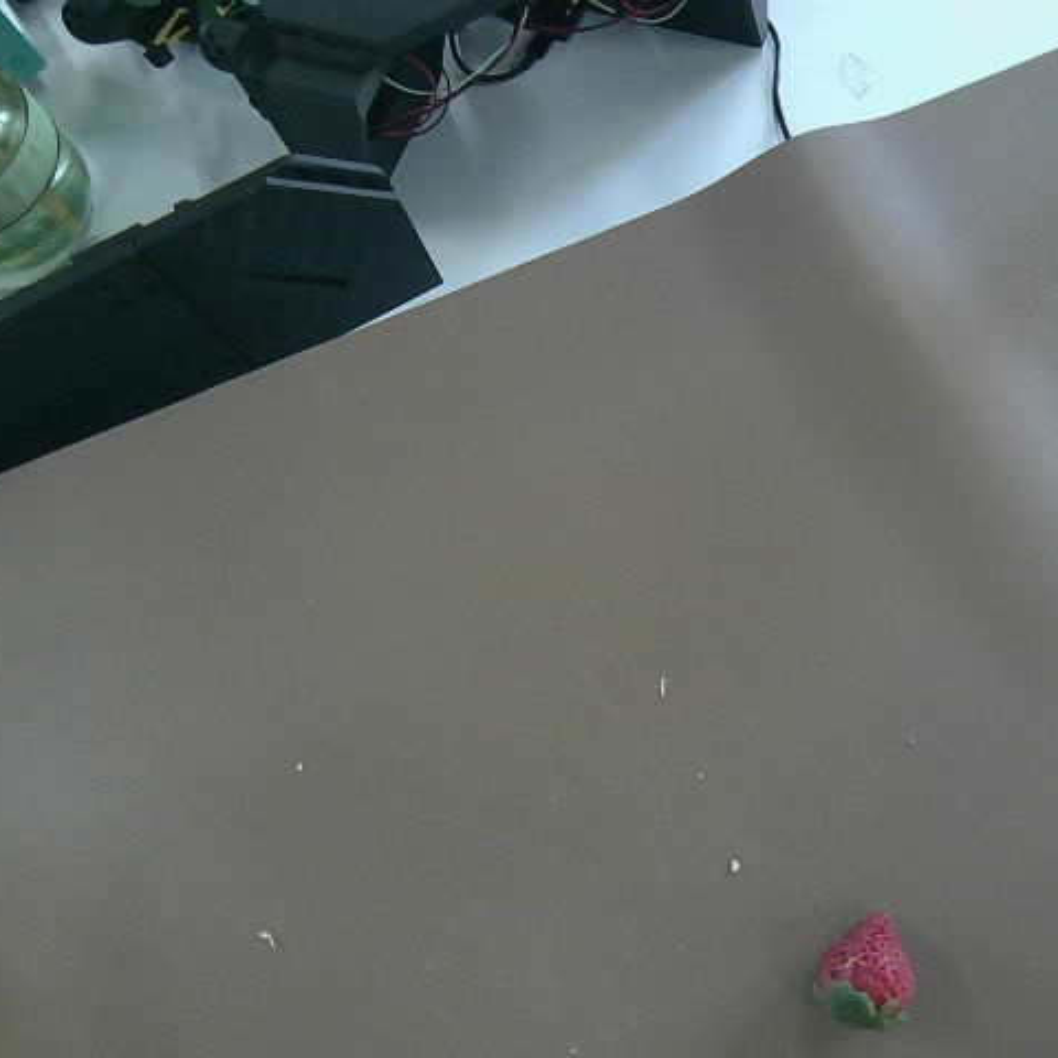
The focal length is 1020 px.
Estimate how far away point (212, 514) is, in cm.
43.7
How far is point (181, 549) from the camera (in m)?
0.433
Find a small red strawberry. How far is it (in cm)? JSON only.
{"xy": [862, 986], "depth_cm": 33.3}
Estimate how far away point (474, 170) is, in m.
0.601
